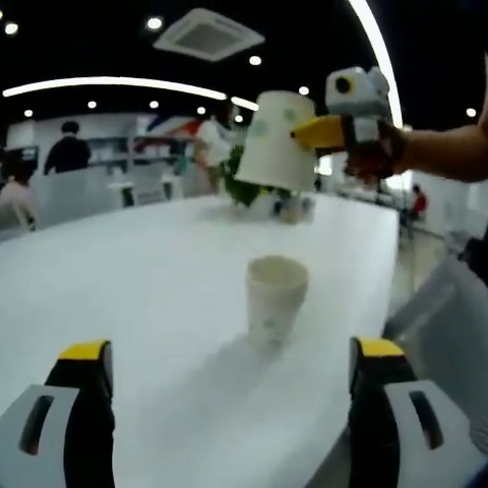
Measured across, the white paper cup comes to 2.4 in.
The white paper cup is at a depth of 9.8 in.
